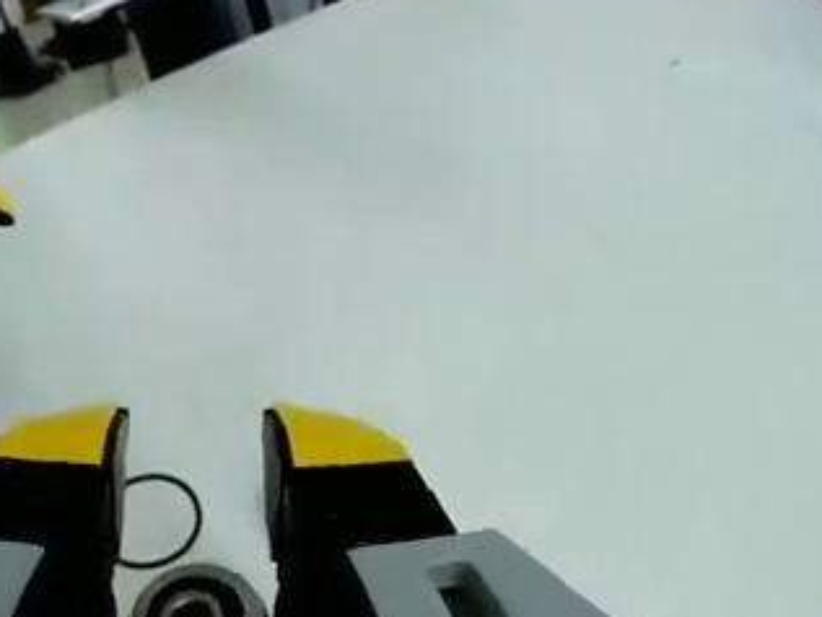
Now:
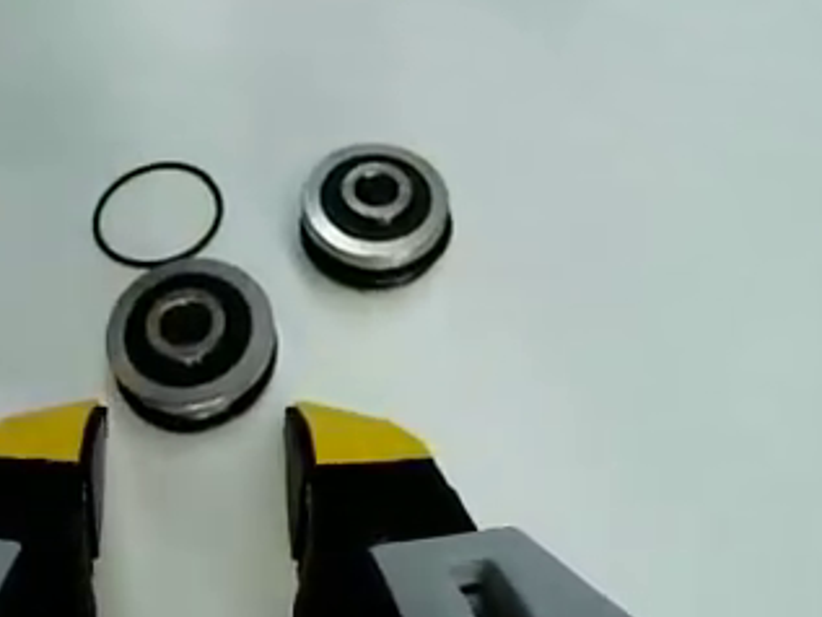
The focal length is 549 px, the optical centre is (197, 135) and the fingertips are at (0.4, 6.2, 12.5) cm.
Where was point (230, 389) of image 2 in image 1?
out of view
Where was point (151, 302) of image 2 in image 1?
[162, 601]
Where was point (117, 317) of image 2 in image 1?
[137, 611]
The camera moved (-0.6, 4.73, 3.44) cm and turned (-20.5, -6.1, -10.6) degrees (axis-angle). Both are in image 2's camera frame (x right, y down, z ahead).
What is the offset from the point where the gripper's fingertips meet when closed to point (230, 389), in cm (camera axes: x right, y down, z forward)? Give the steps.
Same point in image 1: out of view, so can't triangulate
Depth ≈ 11.5 cm
Right of the camera ≈ 0.7 cm
Down from the camera ≈ 5.8 cm
Offset = (right, down, depth) - fingertips = (0.7, 5.8, 11.5) - (0.4, 6.2, 12.5) = (0.3, -0.4, -1.0) cm
Between the fingers? yes
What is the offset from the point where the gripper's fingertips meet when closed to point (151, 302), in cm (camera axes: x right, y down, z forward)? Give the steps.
Same point in image 1: (162, 601)
Lens distortion: too large to triangulate
Depth ≈ 13.4 cm
Right of the camera = (x - centre x) · depth / focal length = (151 - 197) · 13.4 / 549 = -1.1 cm
Down from the camera = (y - centre y) · depth / focal length = (302 - 135) · 13.4 / 549 = 4.1 cm
Offset = (right, down, depth) - fingertips = (-1.1, 4.1, 13.4) - (0.4, 6.2, 12.5) = (-1.5, -2.1, 0.9) cm
Between the fingers? no
